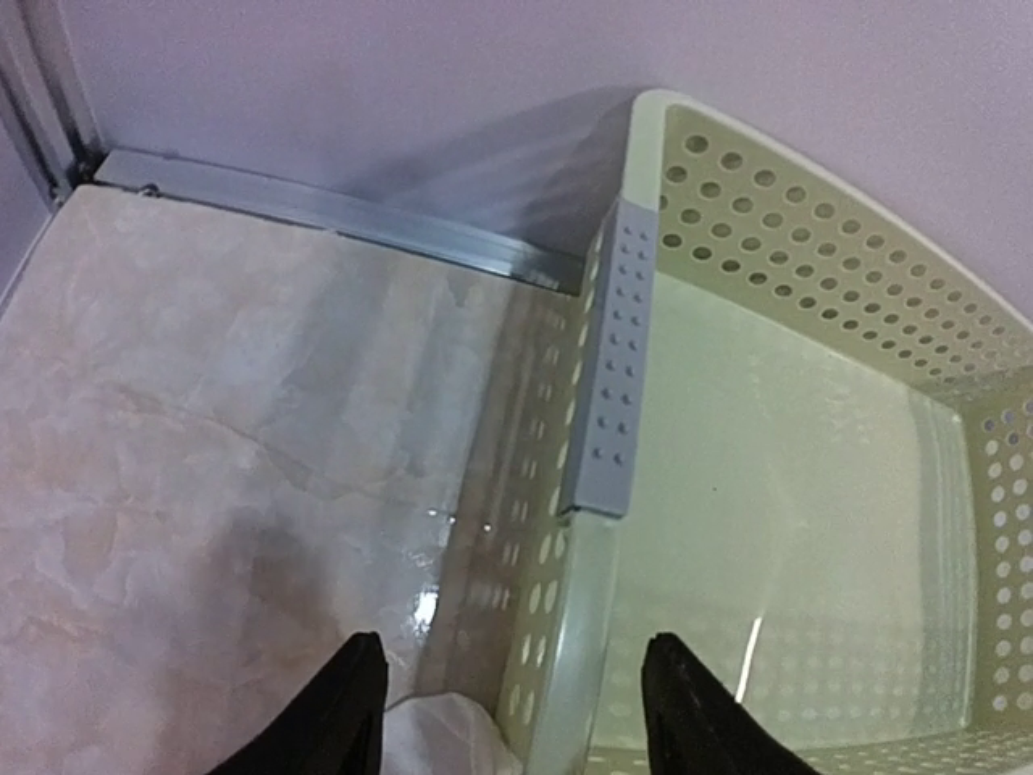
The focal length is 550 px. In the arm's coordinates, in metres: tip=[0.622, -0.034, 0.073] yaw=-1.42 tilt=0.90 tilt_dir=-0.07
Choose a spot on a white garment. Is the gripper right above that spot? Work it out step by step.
White garment: at (436, 735)
Spot straight below the gripper: (514, 663)
Gap right in the picture ≈ -0.004 m
Gap up in the picture ≈ -0.029 m
Picture right, in the arm's axes = (cos(yaw), sin(yaw)) = (cos(-1.42), sin(-1.42)) = (0.150, -0.989)
Picture up, in the arm's axes = (-sin(yaw), cos(yaw)) = (0.989, 0.150)
Move = gap right * picture right + gap up * picture up = -0.004 * (0.150, -0.989) + (-0.029) * (0.989, 0.150) = (-0.029, 0.000) m
Target = tip + move = (0.622, -0.034) + (-0.029, 0.000) = (0.593, -0.034) m
Length of the move = sqrt((-0.029)^2 + 0.000^2) = 0.029 m
Lined up (within 0.02 m)? 0.029 >= 0.02, so no
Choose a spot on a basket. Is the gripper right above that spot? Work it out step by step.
Basket: at (812, 467)
Spot straight below the gripper: (514, 663)
Gap right in the picture ≈ 0.157 m
Gap up in the picture ≈ 0.065 m
Picture right, in the arm's axes = (cos(yaw), sin(yaw)) = (cos(-1.42), sin(-1.42)) = (0.150, -0.989)
Picture up, in the arm's axes = (-sin(yaw), cos(yaw)) = (0.989, 0.150)
Move = gap right * picture right + gap up * picture up = 0.157 * (0.150, -0.989) + 0.065 * (0.989, 0.150) = (0.088, -0.146) m
Target = tip + move = (0.622, -0.034) + (0.088, -0.146) = (0.710, -0.180) m
Length of the move = sqrt(0.088^2 + (-0.146)^2) = 0.170 m
Lined up (within 0.02 m)? 0.170 >= 0.02, so no
